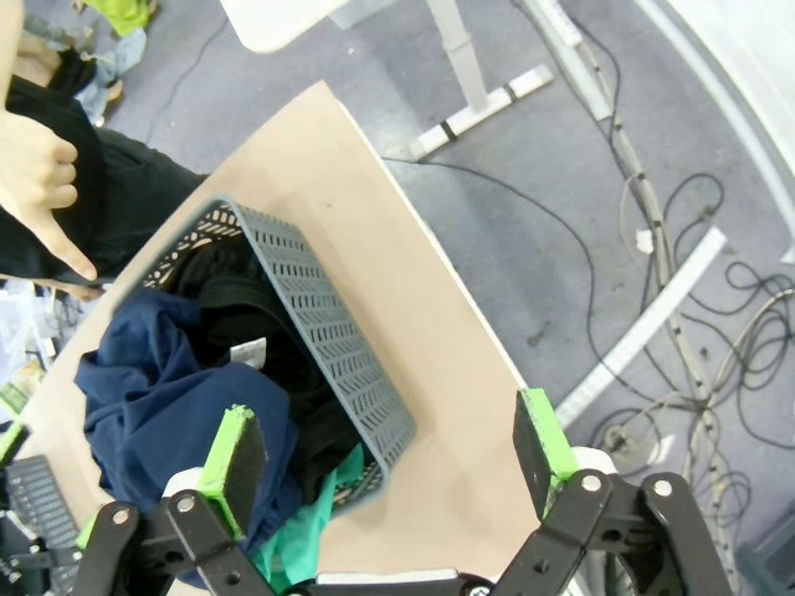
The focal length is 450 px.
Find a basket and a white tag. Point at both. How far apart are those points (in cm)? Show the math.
Basket: at (338, 347), depth ≈ 40.0 cm
White tag: at (257, 347), depth ≈ 36.3 cm
Offset across the image ≈ 6.4 cm
Depth offset = 40.0 - 36.3 = 3.7 cm
Straight-line distance = √(offset across the image² + depth offset²) = √(6.4² + 3.7²) = 7.4 cm
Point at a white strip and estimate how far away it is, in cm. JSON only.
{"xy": [661, 309], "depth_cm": 113.5}
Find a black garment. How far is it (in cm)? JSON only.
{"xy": [221, 276], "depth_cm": 36.8}
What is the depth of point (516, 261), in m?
1.272
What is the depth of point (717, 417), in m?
1.086
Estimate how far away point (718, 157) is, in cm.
106.5
